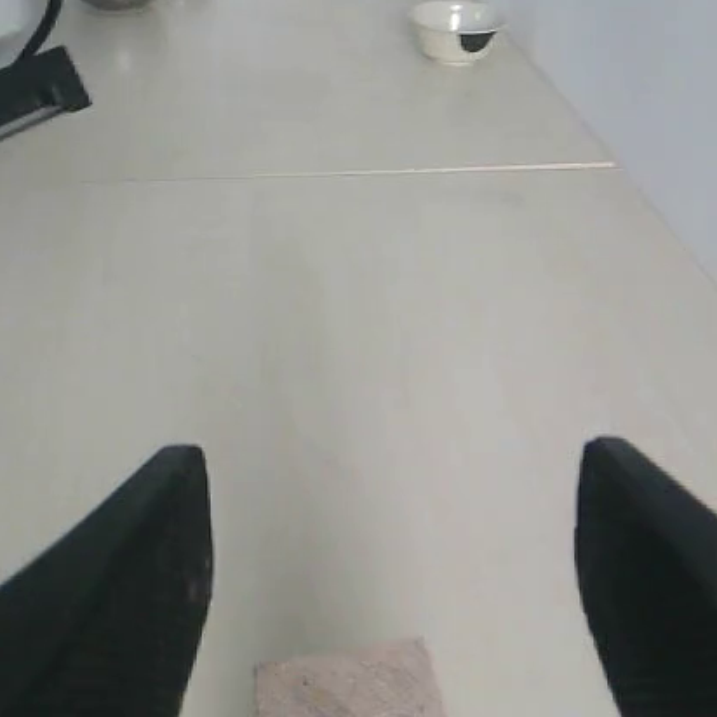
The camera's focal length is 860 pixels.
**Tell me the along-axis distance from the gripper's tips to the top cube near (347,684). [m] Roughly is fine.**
I'd say 0.04 meters.

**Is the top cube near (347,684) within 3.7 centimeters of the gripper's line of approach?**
No

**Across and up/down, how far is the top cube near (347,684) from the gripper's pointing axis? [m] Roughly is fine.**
Move the gripper 0.01 meters to the left and 0.08 meters down.

